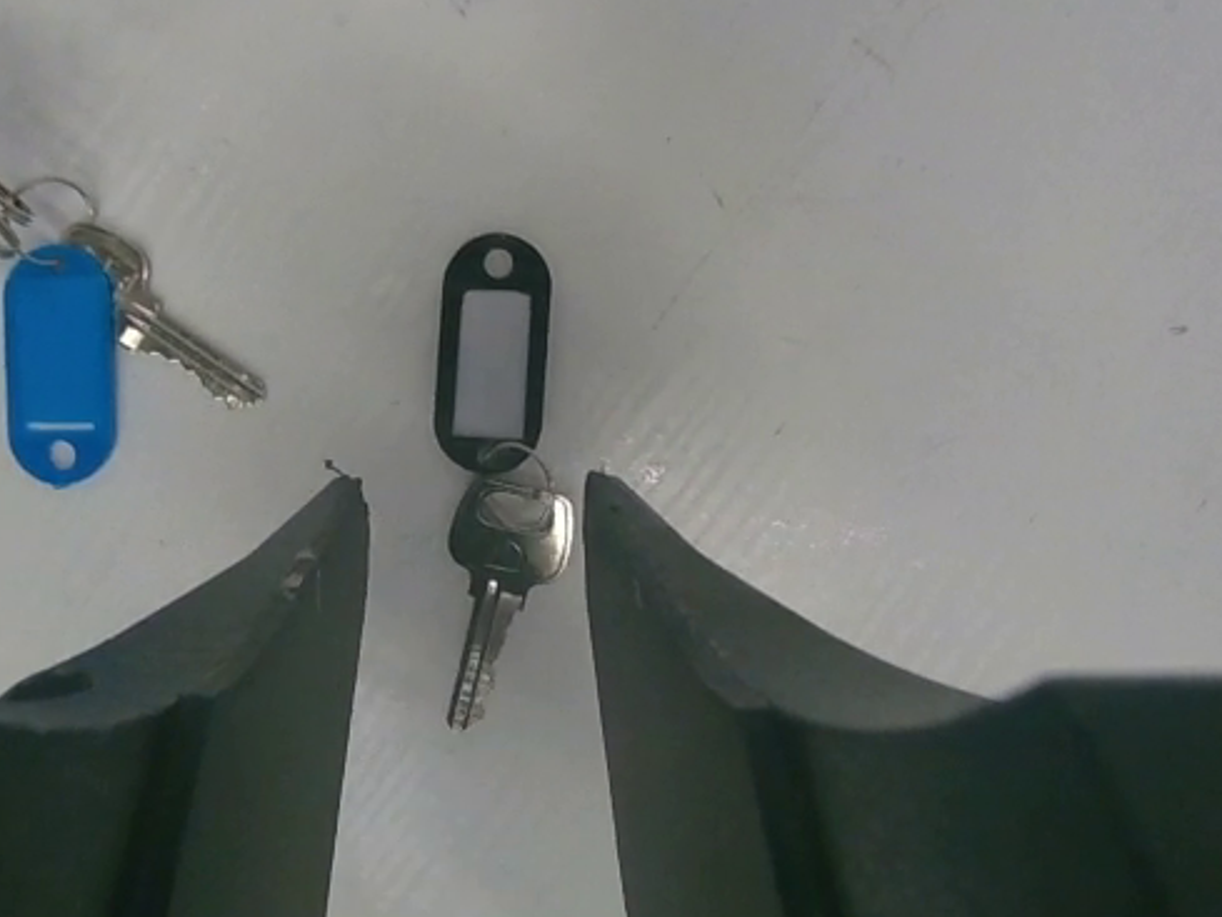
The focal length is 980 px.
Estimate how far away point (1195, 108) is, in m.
0.199
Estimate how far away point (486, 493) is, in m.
0.196
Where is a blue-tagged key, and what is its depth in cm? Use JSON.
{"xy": [61, 326], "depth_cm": 19.5}
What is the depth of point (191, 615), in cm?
9.2
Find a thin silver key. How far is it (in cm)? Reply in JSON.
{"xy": [148, 331], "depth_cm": 19.8}
